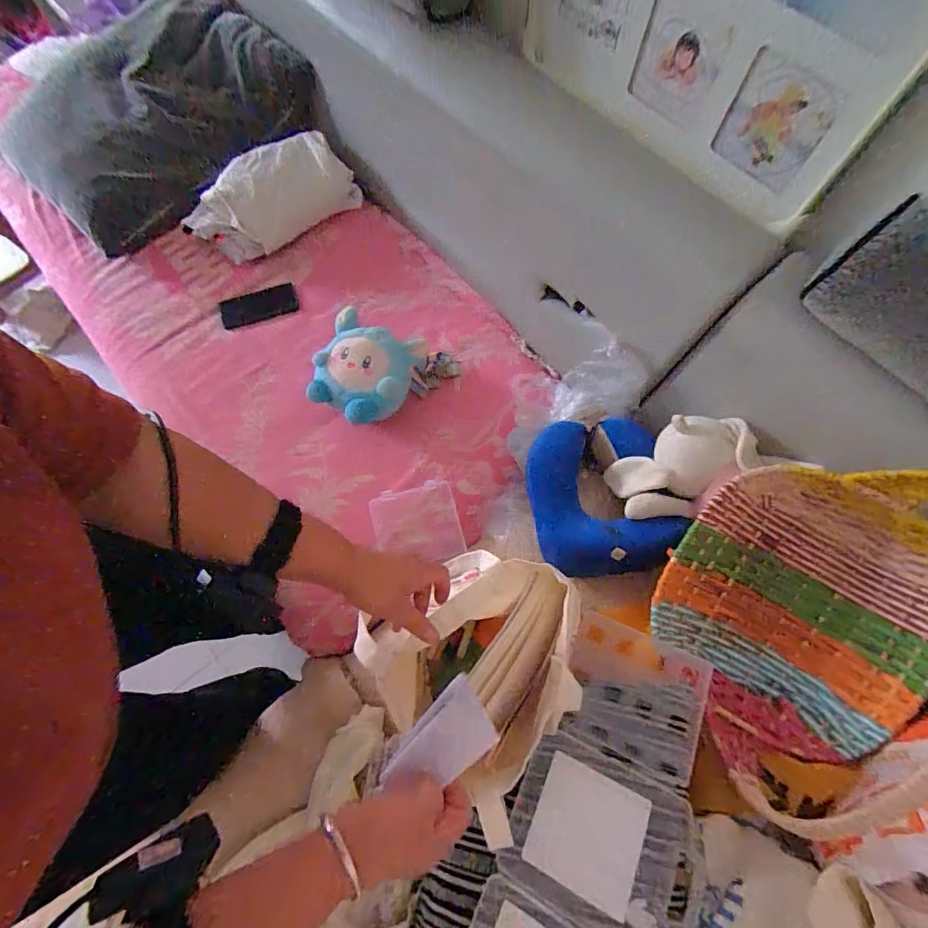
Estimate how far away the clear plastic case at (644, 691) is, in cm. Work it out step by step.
Edges: (585, 612), (686, 791)
Physical size ≈ 26.1 cm
Size in pixels = sqrt((686 - 585)^2 + (791 - 612)^2) = 206 px
Focal length ≈ 450 px
Depth = focal length * physical size / size in pixels = 450 * 26.1 / 206 = 57.0 cm
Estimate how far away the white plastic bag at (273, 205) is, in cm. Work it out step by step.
Edges: (193, 236), (339, 159)
Physical size ≈ 36.7 cm
Size in pixels = sqrt((339 - 193)^2 + (236 - 159)^2) = 165 px
Depth = focal length * physical size / size in pixels = 450 * 36.7 / 165 = 100.1 cm
